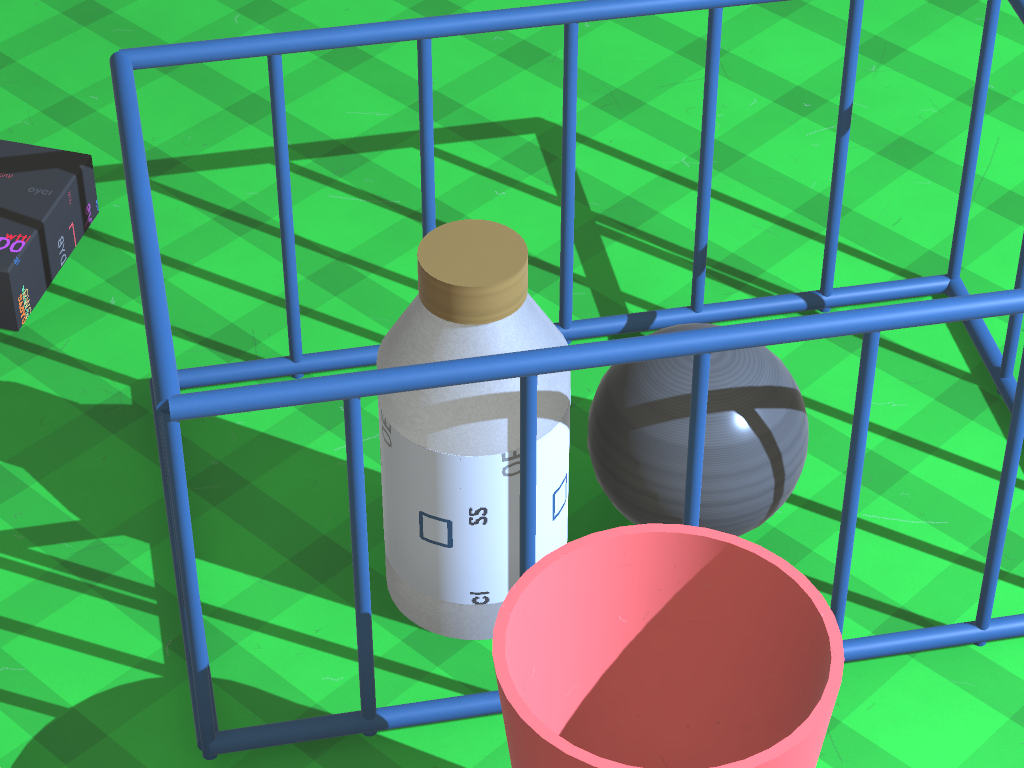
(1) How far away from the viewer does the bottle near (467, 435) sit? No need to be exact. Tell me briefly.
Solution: Estimated at 68 cm.
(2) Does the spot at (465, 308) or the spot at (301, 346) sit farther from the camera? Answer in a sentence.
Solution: The spot at (301, 346) sits farther back.
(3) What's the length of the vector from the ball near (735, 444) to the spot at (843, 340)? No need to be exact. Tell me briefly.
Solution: About 13 cm.
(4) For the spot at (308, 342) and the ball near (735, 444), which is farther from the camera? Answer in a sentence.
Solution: The spot at (308, 342) is the more distant one.
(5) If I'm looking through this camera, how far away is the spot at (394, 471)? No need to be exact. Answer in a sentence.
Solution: The spot at (394, 471) sits about 70 cm away.
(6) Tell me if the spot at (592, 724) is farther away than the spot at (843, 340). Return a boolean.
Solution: False
